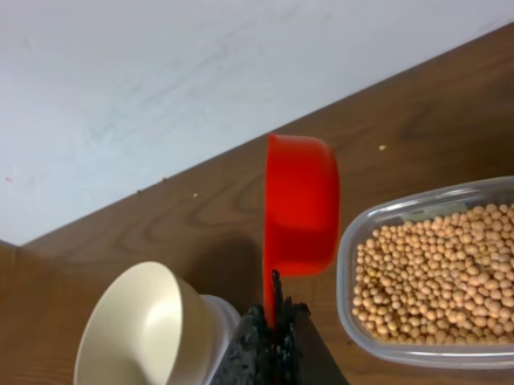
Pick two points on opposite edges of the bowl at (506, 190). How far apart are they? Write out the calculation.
Physical span ≈ 12.0 cm
Opposite edges: (462, 184), (483, 367)
Apparent span = √((483 − 462)² + (367 − 184)²) = 184 px
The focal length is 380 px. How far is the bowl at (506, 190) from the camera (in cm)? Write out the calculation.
Depth = focal length × physical span / apparent span = 380 × 12.0 / 184 = 24.8 cm
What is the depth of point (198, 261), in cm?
52.7
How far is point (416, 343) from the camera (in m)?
0.254
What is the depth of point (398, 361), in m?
0.249
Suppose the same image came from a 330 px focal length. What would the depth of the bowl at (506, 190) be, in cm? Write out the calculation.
Depth = focal length × physical span / apparent span = 330 × 12.0 / 184 = 21.5 cm
